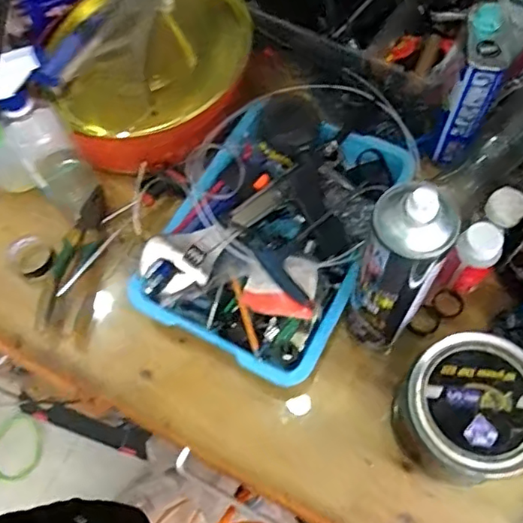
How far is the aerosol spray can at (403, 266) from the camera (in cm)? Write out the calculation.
Edges: (435, 185), (354, 336)
Actual size ~ 15.2 cm
Size in pixels = sqrt((435 - 354)**2 + (336 - 185)**2) = 171 px
Focal length ~ 560 px
Distance from the camera = focal length * actual size / size in pixels = 560 * 15.2 / 171 = 49.8 cm
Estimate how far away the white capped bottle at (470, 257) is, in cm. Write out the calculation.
Edges: (494, 224), (453, 291)
Actual size ~ 8.3 cm
Size in pixels = sqrt((494 - 453)**2 + (291 - 224)**2) = 79 px
Distance from the camera = focal length * actual size / size in pixels = 560 * 8.3 / 79 = 58.8 cm
